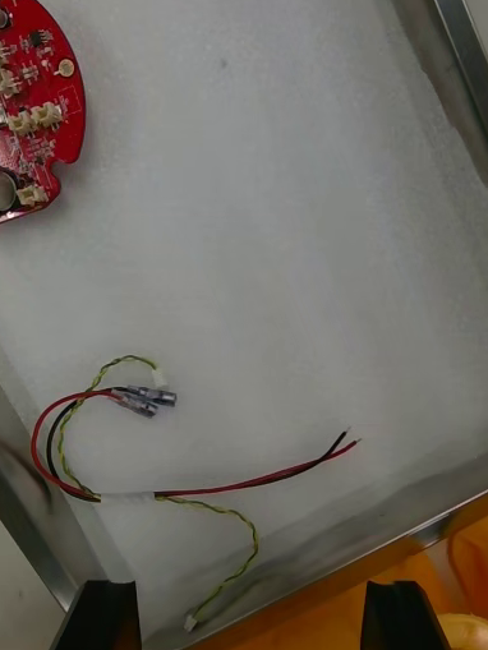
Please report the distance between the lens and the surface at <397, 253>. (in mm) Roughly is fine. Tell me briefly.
Around 230 mm.
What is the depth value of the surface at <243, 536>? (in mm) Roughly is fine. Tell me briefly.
239 mm from the camera.
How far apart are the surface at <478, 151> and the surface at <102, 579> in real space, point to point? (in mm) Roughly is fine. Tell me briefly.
Around 252 mm.
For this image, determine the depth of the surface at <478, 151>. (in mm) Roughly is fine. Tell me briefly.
It's roughly 210 mm from the lens.
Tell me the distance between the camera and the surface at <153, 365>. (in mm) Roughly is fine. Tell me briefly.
The surface at <153, 365> sits about 230 mm away.
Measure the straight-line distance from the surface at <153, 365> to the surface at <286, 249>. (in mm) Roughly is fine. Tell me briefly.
About 80 mm, straight-line.
